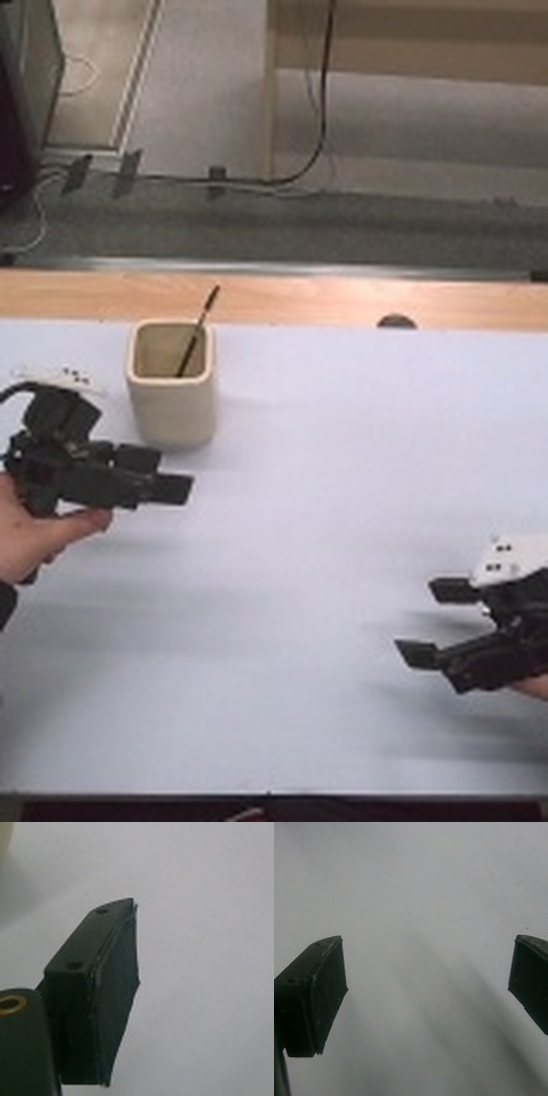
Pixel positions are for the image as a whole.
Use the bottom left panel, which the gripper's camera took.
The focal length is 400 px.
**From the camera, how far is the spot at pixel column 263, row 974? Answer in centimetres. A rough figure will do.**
Around 24 centimetres

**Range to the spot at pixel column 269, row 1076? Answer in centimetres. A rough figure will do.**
Around 21 centimetres

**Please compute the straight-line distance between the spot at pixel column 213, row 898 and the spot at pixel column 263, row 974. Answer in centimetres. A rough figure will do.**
Around 6 centimetres

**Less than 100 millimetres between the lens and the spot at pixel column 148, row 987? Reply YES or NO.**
NO

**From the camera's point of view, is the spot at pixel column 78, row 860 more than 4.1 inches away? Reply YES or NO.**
YES

